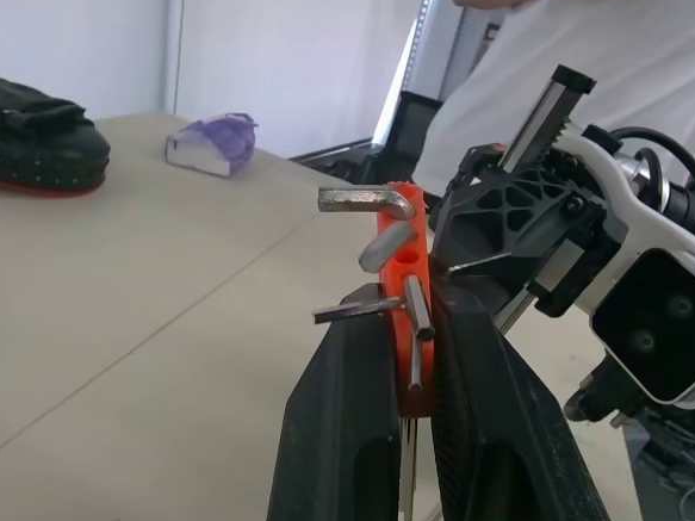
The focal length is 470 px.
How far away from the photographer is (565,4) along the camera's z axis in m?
0.653

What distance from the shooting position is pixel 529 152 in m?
0.149

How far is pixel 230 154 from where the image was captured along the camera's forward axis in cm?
73.1

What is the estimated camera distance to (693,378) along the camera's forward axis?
143mm

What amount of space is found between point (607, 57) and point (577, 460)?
2.397 ft

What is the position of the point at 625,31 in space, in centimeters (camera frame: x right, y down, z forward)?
(37.3, -30.8, 61.8)

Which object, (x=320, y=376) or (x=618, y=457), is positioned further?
(x=618, y=457)

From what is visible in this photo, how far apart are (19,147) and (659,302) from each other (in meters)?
0.612

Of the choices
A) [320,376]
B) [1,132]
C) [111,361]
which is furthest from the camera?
[1,132]

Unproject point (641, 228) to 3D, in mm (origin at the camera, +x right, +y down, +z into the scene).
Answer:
(97, -11, 152)

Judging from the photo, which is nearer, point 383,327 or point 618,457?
point 383,327

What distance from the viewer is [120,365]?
359mm

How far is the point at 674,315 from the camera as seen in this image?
145mm

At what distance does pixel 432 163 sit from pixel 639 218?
75.1cm

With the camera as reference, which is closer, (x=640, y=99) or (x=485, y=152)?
(x=485, y=152)

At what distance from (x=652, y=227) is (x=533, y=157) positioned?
4.5 cm

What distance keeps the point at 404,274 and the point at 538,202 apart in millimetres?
80

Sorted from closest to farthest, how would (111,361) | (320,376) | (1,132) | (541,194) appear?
(320,376) < (541,194) < (111,361) < (1,132)

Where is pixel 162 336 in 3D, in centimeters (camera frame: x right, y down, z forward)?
(-15.3, 6.3, 39.6)

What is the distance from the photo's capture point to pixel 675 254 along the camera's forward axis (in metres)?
0.147

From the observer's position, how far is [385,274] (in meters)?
0.083

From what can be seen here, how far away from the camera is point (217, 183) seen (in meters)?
0.714
